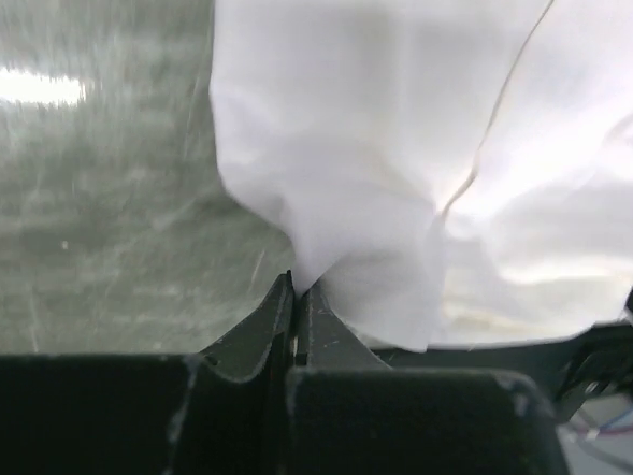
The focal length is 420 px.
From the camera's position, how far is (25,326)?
0.196m

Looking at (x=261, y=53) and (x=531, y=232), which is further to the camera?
(x=531, y=232)

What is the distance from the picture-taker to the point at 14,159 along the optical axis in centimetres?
15.7

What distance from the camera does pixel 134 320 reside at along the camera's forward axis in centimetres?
21.2

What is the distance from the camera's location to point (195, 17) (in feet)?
0.490

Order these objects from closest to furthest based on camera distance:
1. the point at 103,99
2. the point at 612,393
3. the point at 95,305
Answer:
1. the point at 103,99
2. the point at 95,305
3. the point at 612,393

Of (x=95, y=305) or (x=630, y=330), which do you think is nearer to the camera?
(x=95, y=305)

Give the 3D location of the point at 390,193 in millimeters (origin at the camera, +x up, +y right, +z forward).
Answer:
(20, 34, 193)

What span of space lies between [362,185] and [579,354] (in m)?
0.282

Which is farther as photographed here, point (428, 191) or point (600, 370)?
point (600, 370)

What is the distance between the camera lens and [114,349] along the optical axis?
0.218 metres

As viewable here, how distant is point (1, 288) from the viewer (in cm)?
18.3

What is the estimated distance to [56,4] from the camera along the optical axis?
5.38 inches

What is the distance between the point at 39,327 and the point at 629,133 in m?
0.314

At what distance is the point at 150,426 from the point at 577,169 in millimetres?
248

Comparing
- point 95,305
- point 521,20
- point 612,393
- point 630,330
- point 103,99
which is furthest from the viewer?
point 612,393

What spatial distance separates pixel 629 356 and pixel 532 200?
243mm

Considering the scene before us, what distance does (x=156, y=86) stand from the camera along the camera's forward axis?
158 mm

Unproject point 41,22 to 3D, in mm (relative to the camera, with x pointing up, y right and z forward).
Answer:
(71, -91, 138)

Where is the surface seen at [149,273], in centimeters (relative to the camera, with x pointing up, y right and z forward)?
(-1.7, -7.9, 20.0)

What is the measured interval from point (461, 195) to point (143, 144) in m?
0.151

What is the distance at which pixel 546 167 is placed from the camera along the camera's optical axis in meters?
0.216

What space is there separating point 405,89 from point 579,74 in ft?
0.292
